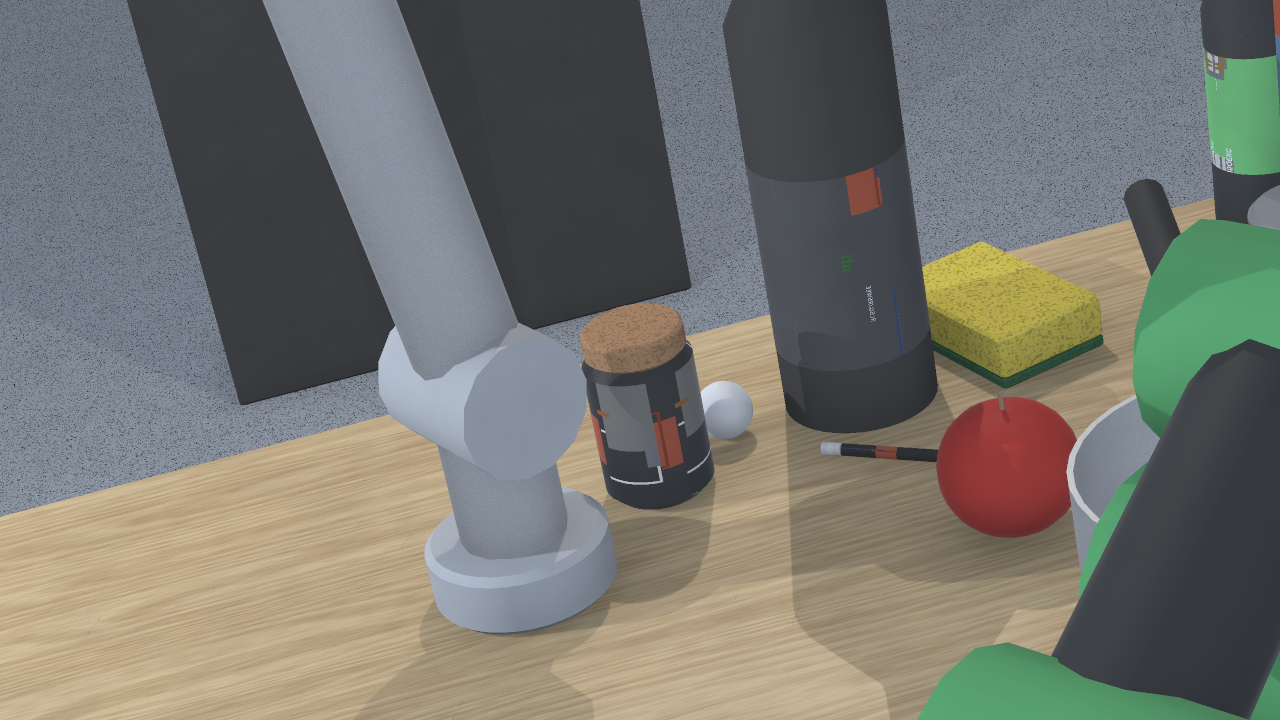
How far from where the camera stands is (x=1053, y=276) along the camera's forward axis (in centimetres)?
146.4

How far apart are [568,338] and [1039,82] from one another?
34.21 inches

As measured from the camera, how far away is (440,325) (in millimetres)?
1218

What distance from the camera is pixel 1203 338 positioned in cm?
86.1

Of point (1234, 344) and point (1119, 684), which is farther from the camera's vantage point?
point (1234, 344)

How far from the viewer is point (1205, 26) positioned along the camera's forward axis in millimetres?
1498

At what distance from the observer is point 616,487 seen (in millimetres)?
1369

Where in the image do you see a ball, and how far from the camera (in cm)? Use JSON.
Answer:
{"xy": [726, 409], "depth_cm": 140.6}

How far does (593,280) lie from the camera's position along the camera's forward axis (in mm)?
3095

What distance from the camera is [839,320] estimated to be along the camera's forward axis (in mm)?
1375

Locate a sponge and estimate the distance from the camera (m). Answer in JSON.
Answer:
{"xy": [1007, 315], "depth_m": 1.431}

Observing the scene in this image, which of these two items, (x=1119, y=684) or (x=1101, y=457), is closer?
(x=1119, y=684)

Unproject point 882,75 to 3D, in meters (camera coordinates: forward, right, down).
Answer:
(1.329, 0.128, -0.150)

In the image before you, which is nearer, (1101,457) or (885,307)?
(1101,457)

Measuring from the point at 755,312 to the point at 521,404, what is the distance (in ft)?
5.974

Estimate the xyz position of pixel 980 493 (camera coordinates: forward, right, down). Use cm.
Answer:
(125.2, 16.9, 6.6)

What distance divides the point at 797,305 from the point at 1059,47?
2.343 metres

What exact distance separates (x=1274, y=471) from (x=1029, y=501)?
43.7 centimetres

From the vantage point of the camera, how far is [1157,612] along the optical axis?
2.557 feet
